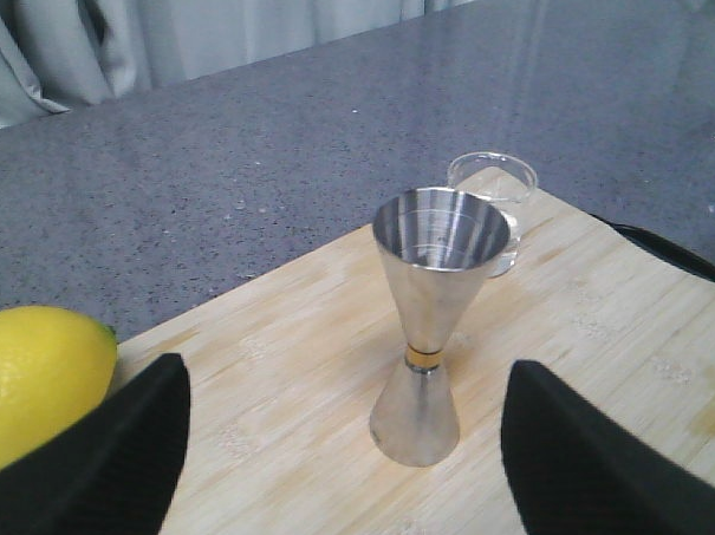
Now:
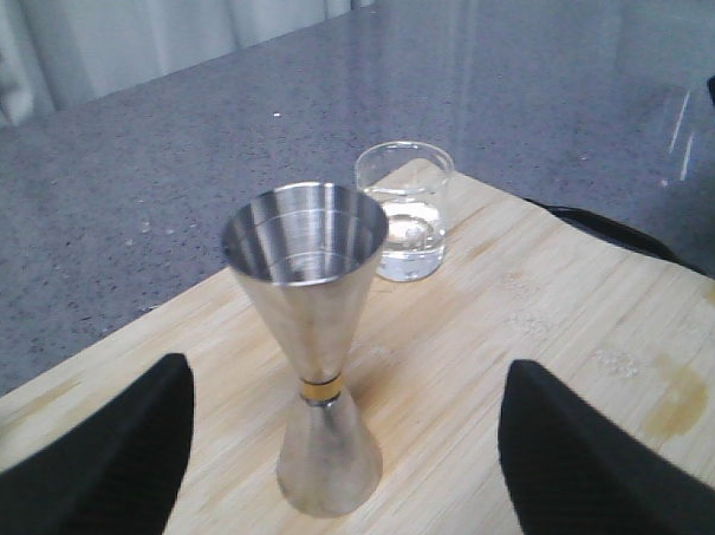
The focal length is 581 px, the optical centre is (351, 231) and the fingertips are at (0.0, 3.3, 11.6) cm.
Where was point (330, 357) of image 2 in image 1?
[441, 333]
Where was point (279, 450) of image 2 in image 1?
[372, 407]
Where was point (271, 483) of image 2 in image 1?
[365, 433]
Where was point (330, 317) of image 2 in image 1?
[453, 298]
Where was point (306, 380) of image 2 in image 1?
[415, 349]
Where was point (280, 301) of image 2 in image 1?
[420, 280]
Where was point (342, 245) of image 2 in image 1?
[462, 243]
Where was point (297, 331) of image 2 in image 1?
[423, 306]
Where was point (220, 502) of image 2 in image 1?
[323, 443]
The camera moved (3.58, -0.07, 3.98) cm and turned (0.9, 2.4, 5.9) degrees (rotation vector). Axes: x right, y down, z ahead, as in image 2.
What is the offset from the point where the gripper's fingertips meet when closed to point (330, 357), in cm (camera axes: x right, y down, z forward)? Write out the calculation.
In image 1: (441, 333)
Lens distortion: small
Corrected for the turn = (441, 333) rotated by (-0.9, -2.4, -5.9) degrees = (427, 333)
Disparity in x = 427 - 330 = 97 px
Pixels from centre = 427 - 351 = 76 px
Depth = (focal length * move right - pixels from centre * move ahead) / disparity = (581 * 3.58 - 76 * 3.98) / 97 = (2079.98 - 302.48) / 97 = 1777.5 / 97 = 18.3 cm
Right of the camera = (x - centre x) * depth / focal length = (330 - 351) * 18.3 / 581 = -0.7 cm
Down from the camera = (y - centre y) * depth / focal length = (357 - 231) * 18.3 / 581 = 4.0 cm
Offset = (right, down, depth) - fingertips = (-0.7, 4.0, 18.3) - (0.0, 3.3, 11.6) = (-0.7, 0.7, 6.7) cm
Would the fingertips close on that exact spot? no
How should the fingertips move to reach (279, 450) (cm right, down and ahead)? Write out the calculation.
In image 1: (372, 407)
Lens distortion: small
Corrected for the turn = (372, 407) rotated by (-0.9, -2.4, -5.9) degrees = (366, 415)
Disparity in x = 366 - 279 = 87 px
Pixels from centre = 366 - 351 = 15 px
Depth = (focal length * move right - pixels from centre * move ahead) / disparity = (581 * 3.58 - 15 * 3.98) / 87 = (2079.98 - 59.7) / 87 = 2020.28 / 87 = 23.2 cm
Right of the camera = (x - centre x) * depth / focal length = (279 - 351) * 23.2 / 581 = -2.9 cm
Down from the camera = (y - centre y) * depth / focal length = (450 - 231) * 23.2 / 581 = 8.7 cm
Offset = (right, down, depth) - fingertips = (-2.9, 8.7, 23.2) - (0.0, 3.3, 11.6) = (-2.9, 5.4, 11.6) cm
Would the fingertips close on that exact spot? no
